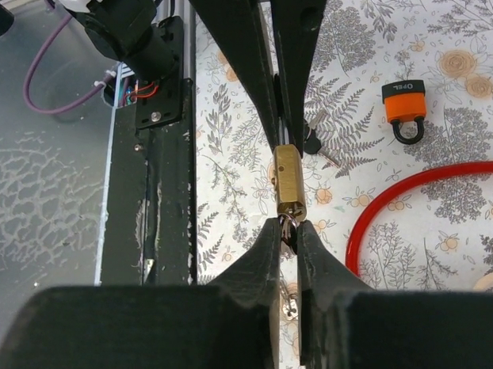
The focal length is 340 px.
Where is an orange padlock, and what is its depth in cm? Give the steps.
Pixel: (402, 93)
Opposite edges: (402, 80), (407, 144)
Span in pixels = sqrt((407 - 402)^2 + (144 - 80)^2) = 64 px
Actual span: about 7.2 cm
Depth = focal length * actual span / span in pixels = 340 * 7.2 / 64 = 38.2 cm
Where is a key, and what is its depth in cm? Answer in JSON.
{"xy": [313, 148], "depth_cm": 39.5}
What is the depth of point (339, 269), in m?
0.089
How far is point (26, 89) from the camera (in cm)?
52.6
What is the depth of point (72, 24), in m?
0.621
